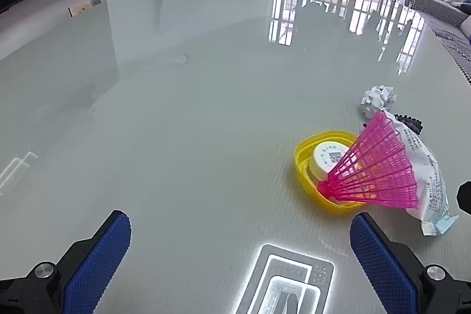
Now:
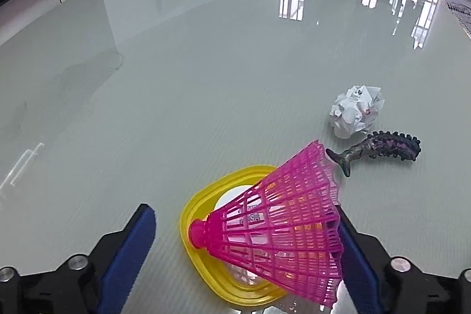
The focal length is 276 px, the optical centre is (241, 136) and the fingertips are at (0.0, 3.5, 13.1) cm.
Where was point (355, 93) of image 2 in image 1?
[377, 89]
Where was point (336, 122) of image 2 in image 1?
[367, 107]
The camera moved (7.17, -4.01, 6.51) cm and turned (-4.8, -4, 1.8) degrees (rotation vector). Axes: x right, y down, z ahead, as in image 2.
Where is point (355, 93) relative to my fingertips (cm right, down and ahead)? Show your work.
In image 1: (377, 89)
Lens distortion: too large to triangulate
Estimated depth: about 19.2 cm
Right of the camera: about 8.5 cm
Down from the camera: about -3.3 cm
Offset = (right, down, depth) - fingertips = (8.5, -3.3, 19.2) - (0.0, 3.5, 13.1) = (8.5, -6.8, 6.1) cm
Between the fingers? no
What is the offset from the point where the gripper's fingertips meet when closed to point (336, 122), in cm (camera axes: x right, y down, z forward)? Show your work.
In image 1: (367, 107)
Lens distortion: too large to triangulate
Estimated depth: about 18.8 cm
Right of the camera: about 6.8 cm
Down from the camera: about -1.1 cm
Offset = (right, down, depth) - fingertips = (6.8, -1.1, 18.8) - (0.0, 3.5, 13.1) = (6.8, -4.6, 5.7) cm
Between the fingers? no
